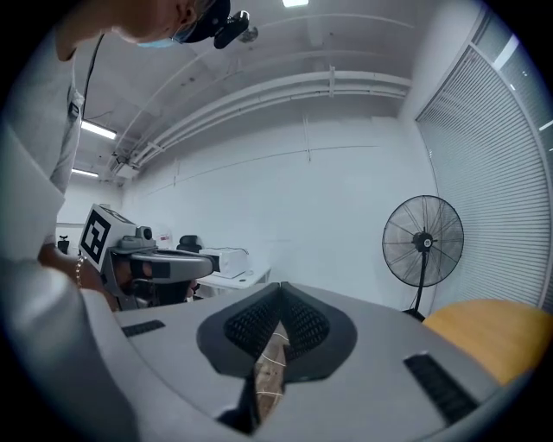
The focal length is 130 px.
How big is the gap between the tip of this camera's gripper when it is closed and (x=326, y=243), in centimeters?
146.7

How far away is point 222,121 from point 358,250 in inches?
97.52

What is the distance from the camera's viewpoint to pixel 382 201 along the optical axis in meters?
1.295

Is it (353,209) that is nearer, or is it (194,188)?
(353,209)

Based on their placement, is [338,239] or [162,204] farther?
[162,204]

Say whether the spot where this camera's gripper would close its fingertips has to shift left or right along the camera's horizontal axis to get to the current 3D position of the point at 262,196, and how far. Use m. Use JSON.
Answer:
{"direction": "left", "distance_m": 0.212}

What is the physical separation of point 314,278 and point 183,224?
2318 millimetres

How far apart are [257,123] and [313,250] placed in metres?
2.036

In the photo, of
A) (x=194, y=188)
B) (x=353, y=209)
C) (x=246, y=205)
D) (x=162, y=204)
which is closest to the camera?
(x=353, y=209)

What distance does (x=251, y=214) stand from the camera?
67.04 inches

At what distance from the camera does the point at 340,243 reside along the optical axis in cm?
140.6

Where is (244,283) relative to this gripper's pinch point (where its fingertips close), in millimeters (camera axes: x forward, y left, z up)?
(1004, 305, -533)

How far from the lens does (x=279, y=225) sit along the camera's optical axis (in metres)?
1.600

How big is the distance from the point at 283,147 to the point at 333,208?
1038mm

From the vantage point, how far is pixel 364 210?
4.436 ft

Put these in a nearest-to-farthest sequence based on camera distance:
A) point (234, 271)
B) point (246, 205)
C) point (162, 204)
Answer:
point (234, 271) < point (246, 205) < point (162, 204)

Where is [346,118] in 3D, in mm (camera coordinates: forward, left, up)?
(1435, -936, 1397)

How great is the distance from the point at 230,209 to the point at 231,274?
937 millimetres

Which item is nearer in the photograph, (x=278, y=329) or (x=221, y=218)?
(x=278, y=329)

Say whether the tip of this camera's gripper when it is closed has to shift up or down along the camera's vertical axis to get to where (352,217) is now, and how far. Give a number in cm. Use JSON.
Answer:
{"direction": "up", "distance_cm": 8.1}

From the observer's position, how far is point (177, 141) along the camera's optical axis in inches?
70.09

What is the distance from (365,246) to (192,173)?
2907 millimetres

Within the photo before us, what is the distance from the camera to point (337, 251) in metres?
1.411

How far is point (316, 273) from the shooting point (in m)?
1.457

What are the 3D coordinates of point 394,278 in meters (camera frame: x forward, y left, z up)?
(1.201, -1.385, -0.710)

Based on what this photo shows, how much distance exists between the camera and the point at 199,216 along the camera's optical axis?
1.960 metres

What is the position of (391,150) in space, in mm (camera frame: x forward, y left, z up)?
(1263, -1445, 886)
